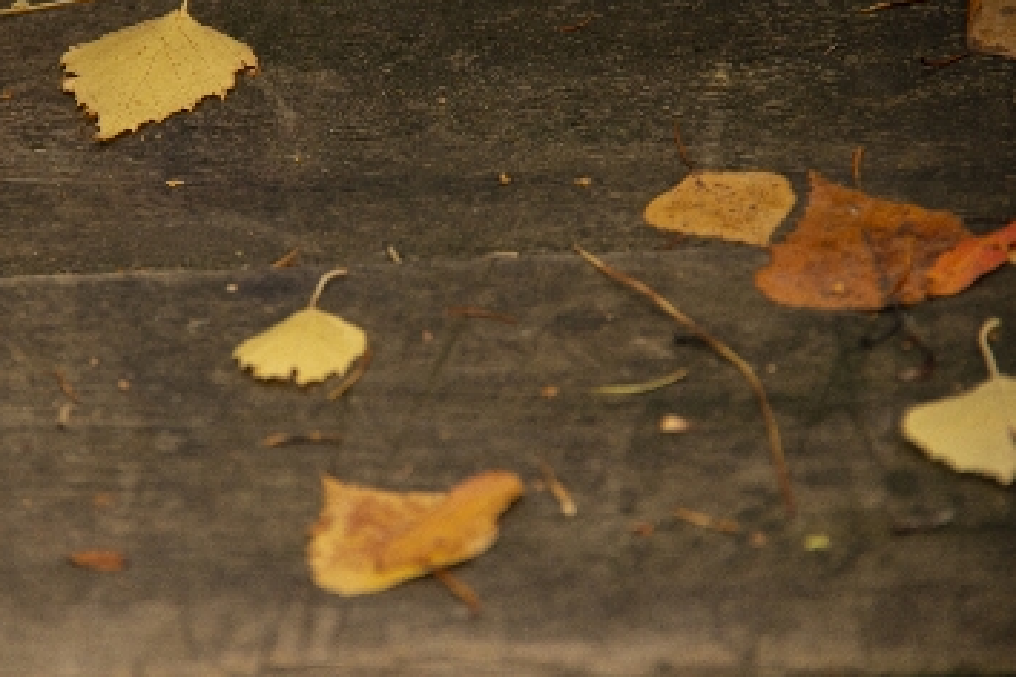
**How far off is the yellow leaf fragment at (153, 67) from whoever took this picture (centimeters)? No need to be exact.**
32 cm.

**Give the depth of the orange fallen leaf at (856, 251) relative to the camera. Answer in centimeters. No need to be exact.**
28 cm.

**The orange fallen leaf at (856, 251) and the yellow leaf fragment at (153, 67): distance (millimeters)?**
115 mm.

